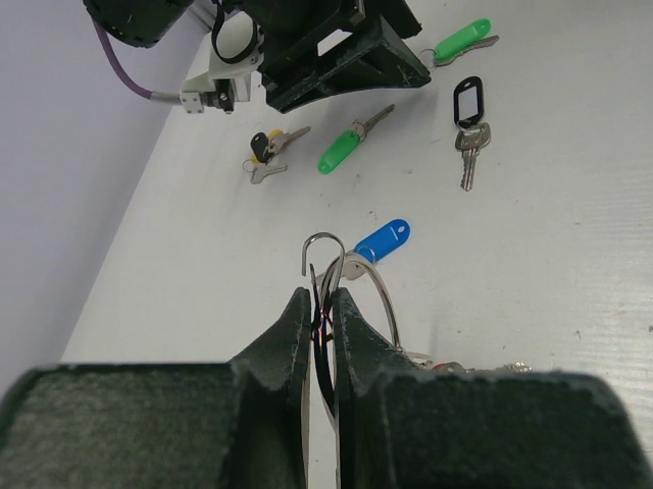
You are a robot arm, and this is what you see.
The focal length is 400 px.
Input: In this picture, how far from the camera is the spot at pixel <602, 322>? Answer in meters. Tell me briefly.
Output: The camera sees the spot at pixel <602, 322> at a depth of 0.194 meters.
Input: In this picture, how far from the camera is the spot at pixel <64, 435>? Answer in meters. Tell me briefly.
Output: The camera sees the spot at pixel <64, 435> at a depth of 0.031 meters.
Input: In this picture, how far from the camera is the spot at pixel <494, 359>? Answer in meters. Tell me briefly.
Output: The camera sees the spot at pixel <494, 359> at a depth of 0.218 meters.
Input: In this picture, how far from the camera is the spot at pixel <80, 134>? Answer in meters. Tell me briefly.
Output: The camera sees the spot at pixel <80, 134> at a depth of 0.625 meters.
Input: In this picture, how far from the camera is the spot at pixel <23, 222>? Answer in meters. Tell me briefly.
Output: The camera sees the spot at pixel <23, 222> at a depth of 0.566 meters.
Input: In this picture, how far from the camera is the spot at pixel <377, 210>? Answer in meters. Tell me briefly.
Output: The camera sees the spot at pixel <377, 210> at a depth of 0.314 meters.
